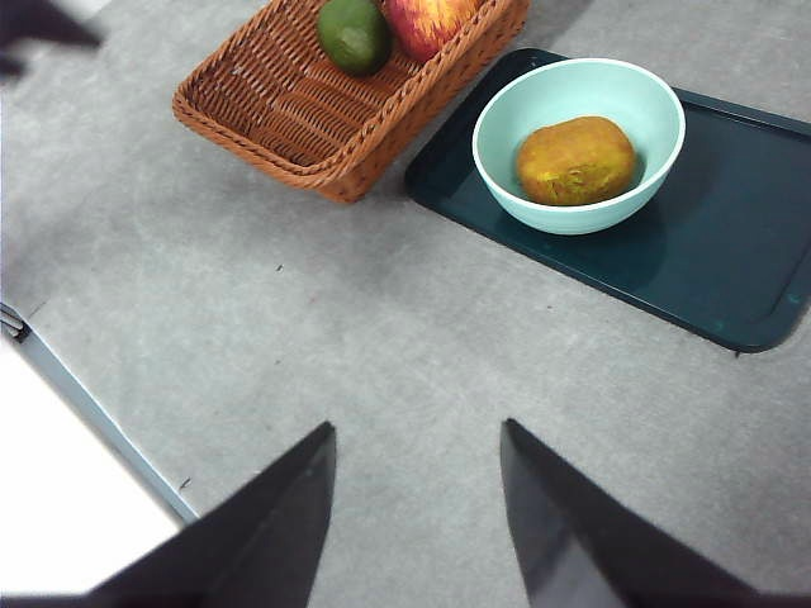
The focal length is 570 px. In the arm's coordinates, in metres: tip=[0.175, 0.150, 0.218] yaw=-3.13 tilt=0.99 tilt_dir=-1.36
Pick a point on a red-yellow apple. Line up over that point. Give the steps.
Red-yellow apple: pixel (425, 19)
Spot straight below the gripper: (531, 578)
Error right in the picture: about -0.029 m
Error up in the picture: about 0.363 m
Picture right, in the arm's axes = (cos(yaw), sin(yaw)) = (cos(-3.13), sin(-3.13)) = (-1.000, -0.012)
Picture up, in the arm's axes = (-sin(yaw), cos(yaw)) = (0.012, -1.000)
Move = error right * picture right + error up * picture up = -0.029 * (-1.000, -0.012) + 0.363 * (0.012, -1.000) = (0.033, -0.363) m
Goal = tip + move = (0.175, 0.150) + (0.033, -0.363) = (0.208, -0.213) m
Length of the move = sqrt(0.033^2 + (-0.363)^2) = 0.364 m
Lined up before the move (within 0.02 m)? 0.364 >= 0.02, so no
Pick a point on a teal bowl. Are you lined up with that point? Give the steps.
Teal bowl: pixel (558, 89)
Spot straight below the gripper: (531, 578)
Error right in the picture: about 0.055 m
Error up in the picture: about 0.282 m
Picture right, in the arm's axes = (cos(yaw), sin(yaw)) = (cos(-3.13), sin(-3.13)) = (-1.000, -0.012)
Picture up, in the arm's axes = (-sin(yaw), cos(yaw)) = (0.012, -1.000)
Move = error right * picture right + error up * picture up = 0.055 * (-1.000, -0.012) + 0.282 * (0.012, -1.000) = (-0.052, -0.283) m
Goal = tip + move = (0.175, 0.150) + (-0.052, -0.283) = (0.123, -0.133) m
Length of the move = sqrt((-0.052)^2 + (-0.283)^2) = 0.288 m
Lined up (within 0.02 m)? 0.288 >= 0.02, so no
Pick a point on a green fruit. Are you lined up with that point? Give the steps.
Green fruit: pixel (352, 33)
Spot straight below the gripper: (531, 578)
Error right in the picture: about -0.089 m
Error up in the picture: about 0.382 m
Picture right, in the arm's axes = (cos(yaw), sin(yaw)) = (cos(-3.13), sin(-3.13)) = (-1.000, -0.012)
Picture up, in the arm's axes = (-sin(yaw), cos(yaw)) = (0.012, -1.000)
Move = error right * picture right + error up * picture up = -0.089 * (-1.000, -0.012) + 0.382 * (0.012, -1.000) = (0.094, -0.381) m
Goal = tip + move = (0.175, 0.150) + (0.094, -0.381) = (0.269, -0.231) m
Length of the move = sqrt(0.094^2 + (-0.381)^2) = 0.392 m
Lined up (within 0.02 m)? 0.392 >= 0.02, so no
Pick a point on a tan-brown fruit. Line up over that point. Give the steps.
Tan-brown fruit: pixel (577, 160)
Spot straight below the gripper: (531, 578)
Error right in the picture: about 0.058 m
Error up in the picture: about 0.216 m
Picture right, in the arm's axes = (cos(yaw), sin(yaw)) = (cos(-3.13), sin(-3.13)) = (-1.000, -0.012)
Picture up, in the arm's axes = (-sin(yaw), cos(yaw)) = (0.012, -1.000)
Move = error right * picture right + error up * picture up = 0.058 * (-1.000, -0.012) + 0.216 * (0.012, -1.000) = (-0.055, -0.217) m
Goal = tip + move = (0.175, 0.150) + (-0.055, -0.217) = (0.120, -0.067) m
Length of the move = sqrt((-0.055)^2 + (-0.217)^2) = 0.224 m
Lined up before the move (within 0.02 m)? 0.224 >= 0.02, so no
